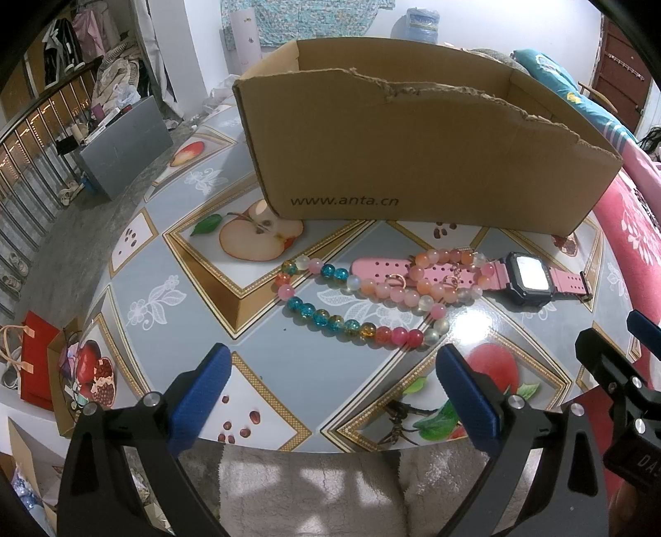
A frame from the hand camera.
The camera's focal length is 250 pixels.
Q1. So how far away from us is the spot at <400, 257> in this picture (cm)?
A1. 17 centimeters

Q2. Please report the distance between the lens and the spot at <329, 270>. Answer in cm.
A2. 16 centimeters

Q3. Which is farther from the spot the photo was taken from, the spot at <236, 337> or the spot at <507, 238>?
A3. the spot at <507, 238>

Q4. dist the spot at <437, 260> to the spot at <462, 258> (cm)?
A4. 2 centimeters

Q5. Camera-to-spot at <462, 258> range (cm)?
A5. 16 centimeters

Q6. What's the distance to the spot at <154, 242> from the camera position (cm)?
A6. 19 centimeters

